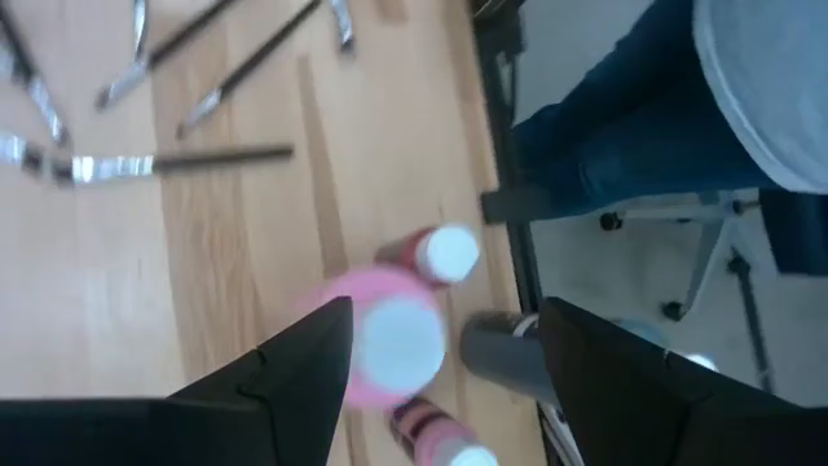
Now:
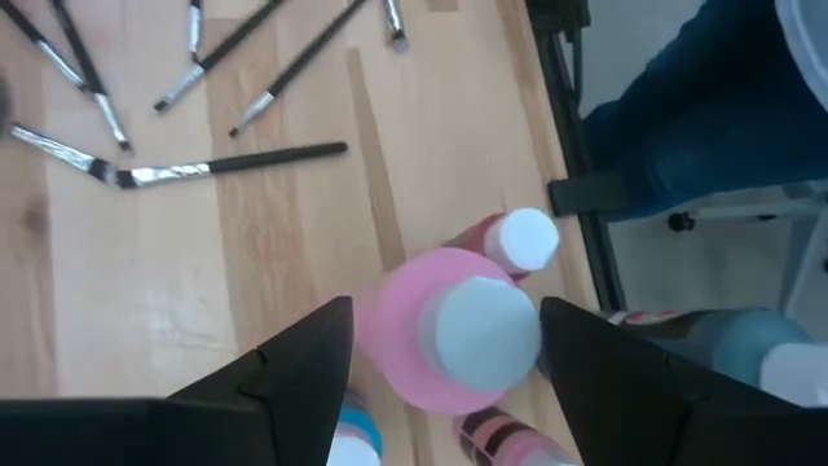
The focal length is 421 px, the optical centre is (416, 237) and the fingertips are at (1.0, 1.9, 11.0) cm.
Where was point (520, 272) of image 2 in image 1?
[443, 282]
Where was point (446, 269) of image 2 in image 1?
[377, 287]
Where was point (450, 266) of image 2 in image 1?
[380, 284]
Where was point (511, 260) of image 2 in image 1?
[436, 272]
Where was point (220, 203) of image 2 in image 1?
[164, 202]
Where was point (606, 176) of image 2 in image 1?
[532, 191]
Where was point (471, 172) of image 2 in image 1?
[411, 180]
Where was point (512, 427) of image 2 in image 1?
[432, 416]
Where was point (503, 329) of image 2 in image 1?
[417, 338]
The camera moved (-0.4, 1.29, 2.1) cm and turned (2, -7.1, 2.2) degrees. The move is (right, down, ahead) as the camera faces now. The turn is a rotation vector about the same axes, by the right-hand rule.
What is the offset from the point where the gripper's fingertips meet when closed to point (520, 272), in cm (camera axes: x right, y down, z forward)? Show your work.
Same point in image 1: (443, 282)
Lens distortion: small
Without the rotation = (443, 282) rotated by (-2, 7.1, -2.2) degrees = (498, 296)
Disparity in y = 296 − 272 = 24 px
Pixels from centre = 296 − 237 = 59 px
Depth = (focal length × move down − pixels from centre × move ahead) / disparity = (421 × 1.29 − 59 × 2.1) / 24 = (543.09 − 123.9) / 24 = 419.19 / 24 = 17.5 cm
Right of the camera = (x − centre x) × depth / focal length = (520 − 416) × 17.5 / 421 = 4.3 cm
Down from the camera = (y − centre y) × depth / focal length = (272 − 237) × 17.5 / 421 = 1.5 cm
From the fingertips = (right, down, depth) − fingertips = (4.3, 1.5, 17.5) − (1.0, 1.9, 11.0) = (3.3, -0.4, 6.5) cm
Would closing now pinch that exact spot? no
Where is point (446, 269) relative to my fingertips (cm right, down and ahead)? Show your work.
Same point in image 1: (377, 287)
Lens distortion: small
Without the rotation = (377, 287) rotated by (-2, 7.1, -2.2) degrees = (431, 302)
Disparity in y = 302 − 269 = 33 px
Pixels from centre = 302 − 237 = 65 px
Depth = (focal length × move down − pixels from centre × move ahead) / disparity = (421 × 1.29 − 65 × 2.1) / 33 = (543.09 − 136.5) / 33 = 406.59 / 33 = 12.3 cm
Right of the camera = (x − centre x) × depth / focal length = (446 − 416) × 12.3 / 421 = 0.9 cm
Down from the camera = (y − centre y) × depth / focal length = (269 − 237) × 12.3 / 421 = 0.9 cm
From the fingertips = (right, down, depth) − fingertips = (0.9, 0.9, 12.3) − (1.0, 1.9, 11.0) = (-0.1, -1.0, 1.3) cm
Would closing now pinch that exact spot? no
